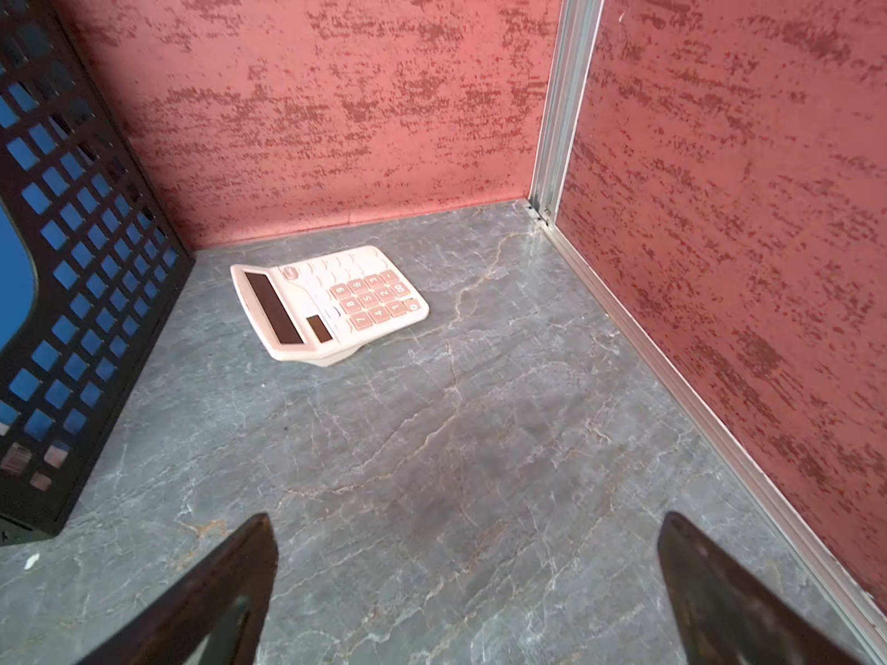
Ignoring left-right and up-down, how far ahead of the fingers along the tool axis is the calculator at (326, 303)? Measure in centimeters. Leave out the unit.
24.8
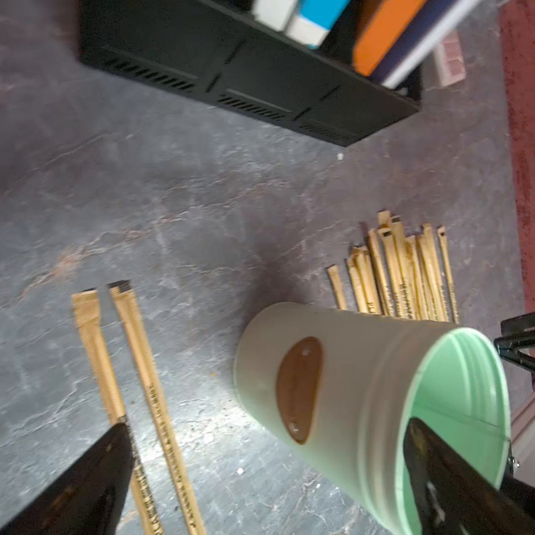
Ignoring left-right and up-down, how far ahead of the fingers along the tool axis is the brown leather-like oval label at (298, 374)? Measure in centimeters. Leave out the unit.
7.4
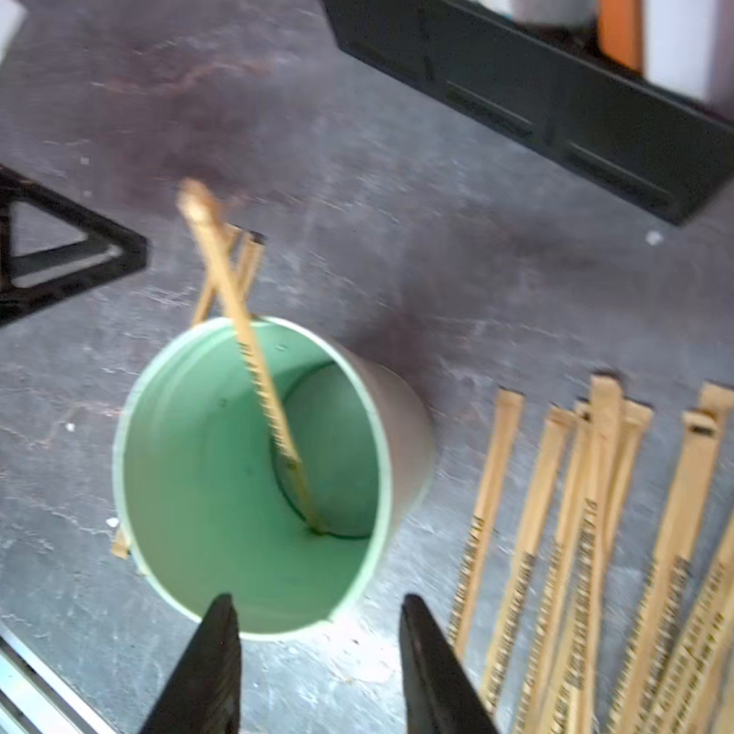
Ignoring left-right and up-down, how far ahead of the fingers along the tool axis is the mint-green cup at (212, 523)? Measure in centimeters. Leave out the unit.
10.6
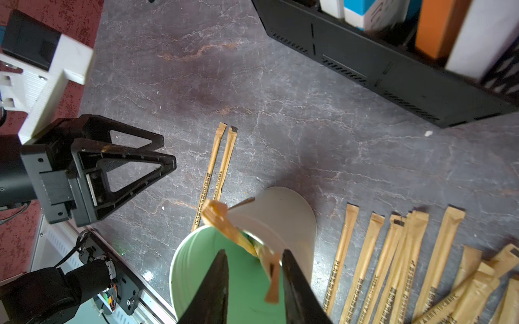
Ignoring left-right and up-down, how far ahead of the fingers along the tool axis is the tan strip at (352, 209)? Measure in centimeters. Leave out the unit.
12.3
